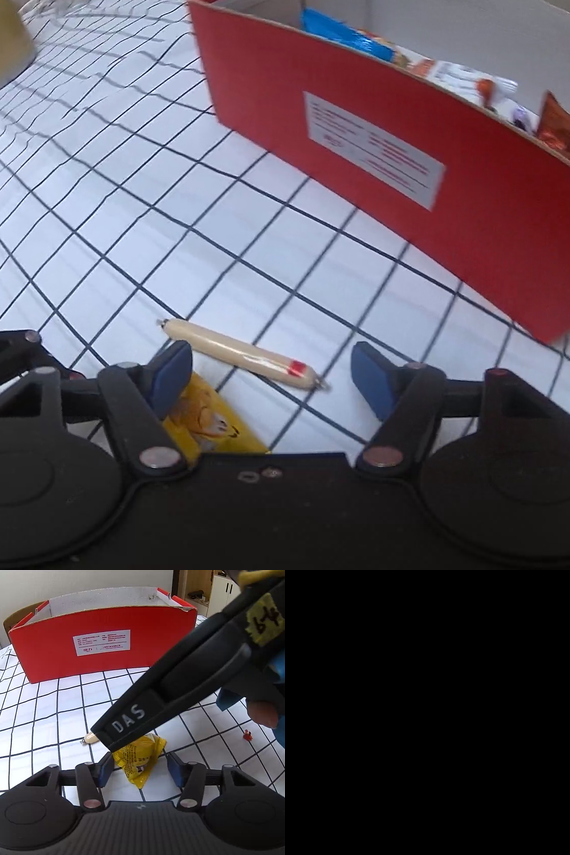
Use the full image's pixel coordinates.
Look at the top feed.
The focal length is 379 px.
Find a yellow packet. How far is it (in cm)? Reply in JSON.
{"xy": [211, 422], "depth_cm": 14.6}
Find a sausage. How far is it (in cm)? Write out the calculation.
Position in the image: (243, 355)
Endpoints: (160, 326), (326, 386)
Apparent size = √((326 - 160)² + (386 - 326)²) = 177 px
True size ≈ 9.1 cm
Depth = focal length · true size / apparent size = 379 · 9.1 / 177 = 19.5 cm
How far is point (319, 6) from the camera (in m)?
0.27
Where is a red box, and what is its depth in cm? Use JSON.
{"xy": [485, 230], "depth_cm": 15.4}
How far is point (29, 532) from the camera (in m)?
0.03
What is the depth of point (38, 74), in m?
0.40
